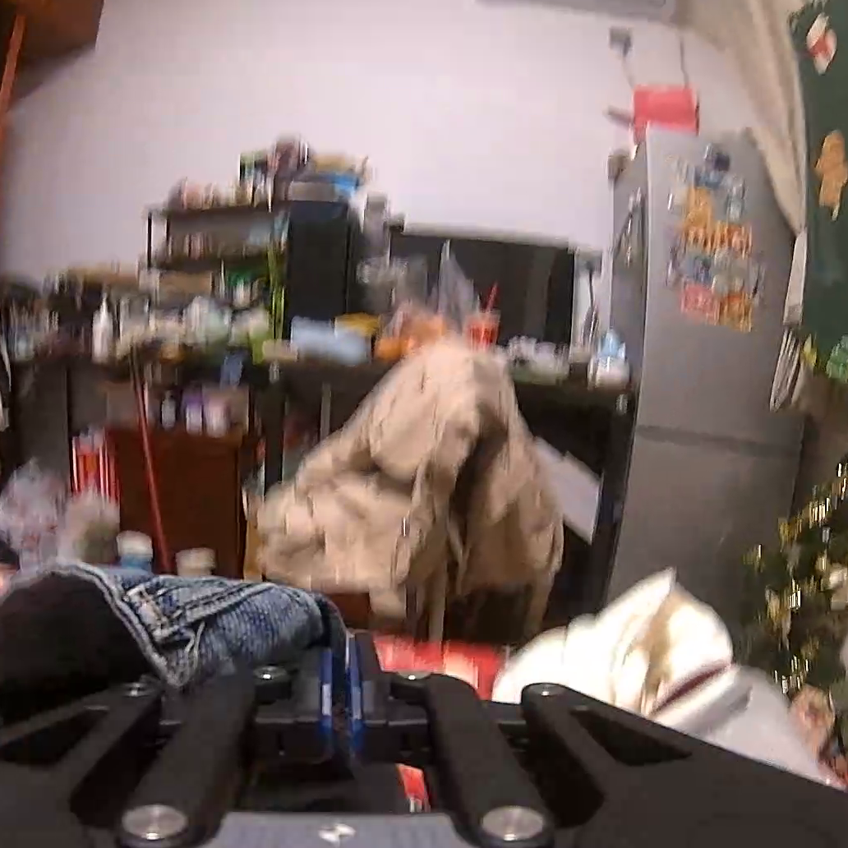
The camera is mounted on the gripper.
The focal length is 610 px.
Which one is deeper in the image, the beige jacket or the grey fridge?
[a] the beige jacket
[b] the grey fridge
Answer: b
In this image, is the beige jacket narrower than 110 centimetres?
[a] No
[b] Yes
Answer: b
